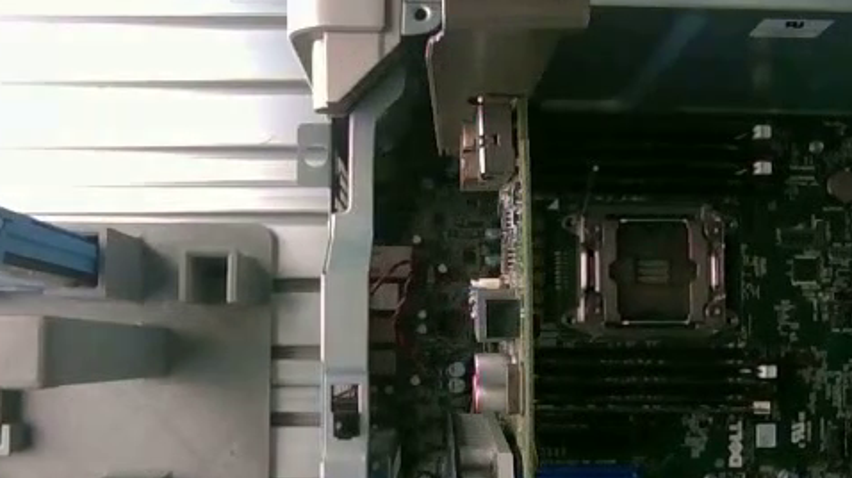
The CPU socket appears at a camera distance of 40.4 cm.
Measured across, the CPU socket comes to 8.4 cm.
